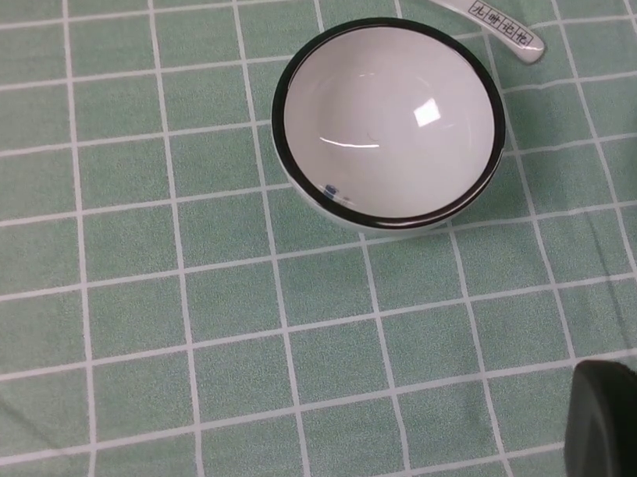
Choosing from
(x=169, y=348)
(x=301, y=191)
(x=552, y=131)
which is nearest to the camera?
(x=301, y=191)

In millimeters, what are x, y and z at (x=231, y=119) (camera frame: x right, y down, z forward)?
(-48, -66, 390)

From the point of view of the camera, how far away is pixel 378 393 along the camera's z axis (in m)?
0.347

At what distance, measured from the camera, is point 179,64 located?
15.73 inches

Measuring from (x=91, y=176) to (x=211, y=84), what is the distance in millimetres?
82

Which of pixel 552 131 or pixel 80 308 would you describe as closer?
pixel 80 308

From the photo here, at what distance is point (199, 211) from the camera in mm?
373

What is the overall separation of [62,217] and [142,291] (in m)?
0.058

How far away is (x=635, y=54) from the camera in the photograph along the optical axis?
16.29 inches

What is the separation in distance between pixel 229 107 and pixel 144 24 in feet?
0.233

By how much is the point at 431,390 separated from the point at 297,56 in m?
0.177

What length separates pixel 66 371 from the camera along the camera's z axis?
0.345 metres

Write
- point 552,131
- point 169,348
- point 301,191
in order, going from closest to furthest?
point 301,191, point 169,348, point 552,131

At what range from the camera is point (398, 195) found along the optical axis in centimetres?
34.6

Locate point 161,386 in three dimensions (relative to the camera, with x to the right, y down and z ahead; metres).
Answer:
(-0.075, 0.071, 0.345)

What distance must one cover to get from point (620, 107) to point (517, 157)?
0.235 feet

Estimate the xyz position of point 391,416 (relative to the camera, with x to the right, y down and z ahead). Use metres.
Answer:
(0.036, 0.087, 0.343)

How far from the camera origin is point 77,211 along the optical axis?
0.370 meters

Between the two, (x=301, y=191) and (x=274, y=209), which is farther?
(x=274, y=209)

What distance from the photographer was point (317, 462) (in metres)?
0.335

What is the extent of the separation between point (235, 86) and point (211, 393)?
0.553 feet

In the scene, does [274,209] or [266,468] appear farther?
[274,209]

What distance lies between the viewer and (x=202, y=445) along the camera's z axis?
0.337 meters
